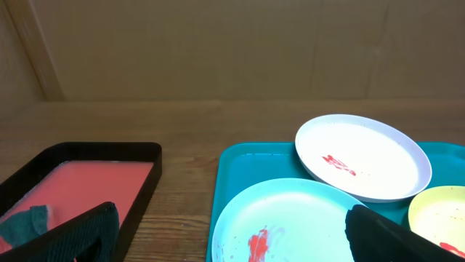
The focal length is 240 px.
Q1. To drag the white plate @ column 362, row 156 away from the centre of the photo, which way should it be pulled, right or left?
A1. right

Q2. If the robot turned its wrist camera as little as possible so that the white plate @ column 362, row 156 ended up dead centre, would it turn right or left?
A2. right

